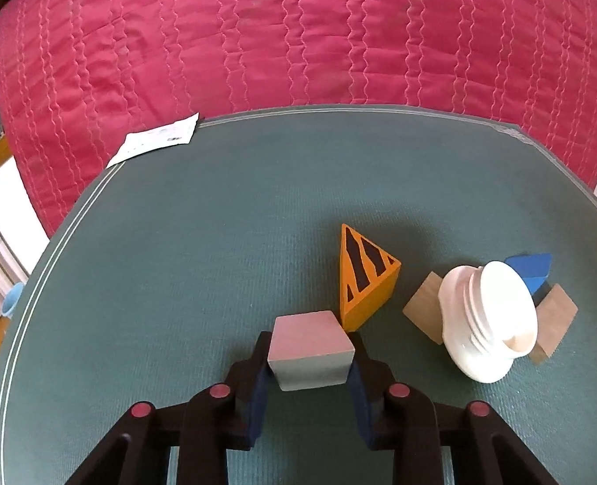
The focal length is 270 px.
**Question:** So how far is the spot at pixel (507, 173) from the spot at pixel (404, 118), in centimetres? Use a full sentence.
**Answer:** The direct distance between the spot at pixel (507, 173) and the spot at pixel (404, 118) works out to 17.6 centimetres.

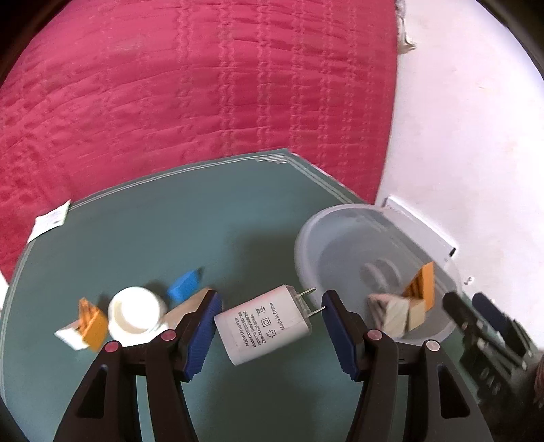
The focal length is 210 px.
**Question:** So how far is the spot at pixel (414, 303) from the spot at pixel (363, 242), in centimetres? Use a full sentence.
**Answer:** The direct distance between the spot at pixel (414, 303) and the spot at pixel (363, 242) works out to 12.0 centimetres.

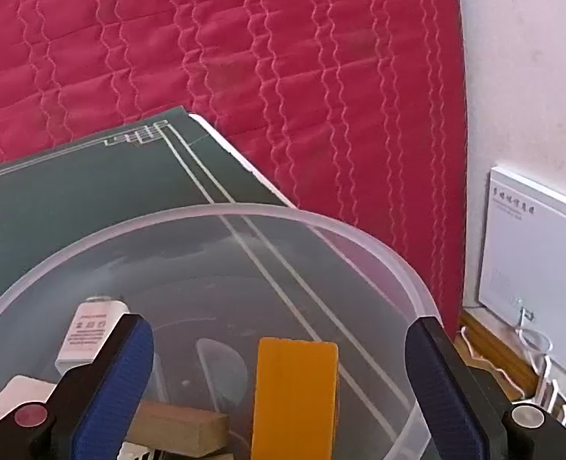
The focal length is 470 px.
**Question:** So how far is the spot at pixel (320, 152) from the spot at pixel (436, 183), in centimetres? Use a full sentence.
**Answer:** The direct distance between the spot at pixel (320, 152) and the spot at pixel (436, 183) works out to 26.9 centimetres.

